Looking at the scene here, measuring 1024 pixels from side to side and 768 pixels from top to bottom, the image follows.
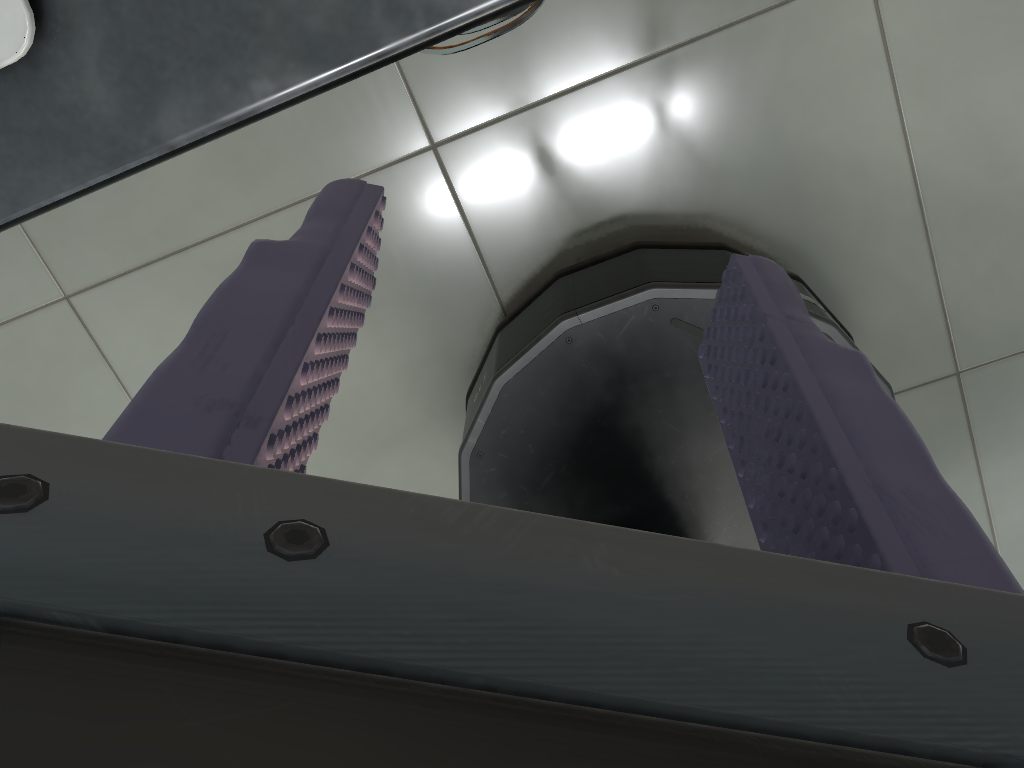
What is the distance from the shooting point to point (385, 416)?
1.452 metres

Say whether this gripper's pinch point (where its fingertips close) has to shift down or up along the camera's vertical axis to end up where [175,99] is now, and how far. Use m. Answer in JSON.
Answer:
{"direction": "up", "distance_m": 0.113}

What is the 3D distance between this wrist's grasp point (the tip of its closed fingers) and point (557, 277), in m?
1.081

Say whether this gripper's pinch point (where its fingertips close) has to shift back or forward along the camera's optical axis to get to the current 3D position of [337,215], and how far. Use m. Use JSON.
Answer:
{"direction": "back", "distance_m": 0.028}

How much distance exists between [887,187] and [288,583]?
4.461ft

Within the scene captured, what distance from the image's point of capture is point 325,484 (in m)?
0.075

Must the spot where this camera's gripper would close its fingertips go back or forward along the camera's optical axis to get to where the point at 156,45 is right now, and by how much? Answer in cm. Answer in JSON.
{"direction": "forward", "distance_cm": 24.2}

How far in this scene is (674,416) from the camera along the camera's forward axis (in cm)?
115.9

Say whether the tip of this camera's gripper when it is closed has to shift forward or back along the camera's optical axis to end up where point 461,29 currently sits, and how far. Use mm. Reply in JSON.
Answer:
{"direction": "forward", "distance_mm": 239}

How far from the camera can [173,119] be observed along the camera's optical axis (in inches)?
17.35

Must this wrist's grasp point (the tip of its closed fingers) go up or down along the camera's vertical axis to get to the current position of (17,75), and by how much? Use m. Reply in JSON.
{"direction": "up", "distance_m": 0.123}

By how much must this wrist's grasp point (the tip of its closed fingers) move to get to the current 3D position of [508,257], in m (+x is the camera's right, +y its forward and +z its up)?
(-0.012, 1.152, 0.162)

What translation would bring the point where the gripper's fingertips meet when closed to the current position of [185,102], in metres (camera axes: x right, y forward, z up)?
(-0.162, 0.253, 0.112)

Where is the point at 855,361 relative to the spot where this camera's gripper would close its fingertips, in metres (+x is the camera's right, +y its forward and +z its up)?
(0.047, -0.040, -0.018)

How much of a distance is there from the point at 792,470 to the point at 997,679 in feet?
0.201

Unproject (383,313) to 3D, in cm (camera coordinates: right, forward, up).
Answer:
(-19.2, 137.9, 10.5)

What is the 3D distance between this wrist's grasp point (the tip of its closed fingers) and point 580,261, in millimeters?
1166

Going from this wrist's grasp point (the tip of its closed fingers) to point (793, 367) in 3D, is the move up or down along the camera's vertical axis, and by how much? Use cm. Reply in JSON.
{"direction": "down", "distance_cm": 1.9}

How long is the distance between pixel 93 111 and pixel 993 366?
133.1 centimetres

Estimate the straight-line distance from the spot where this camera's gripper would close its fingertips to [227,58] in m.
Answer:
0.309
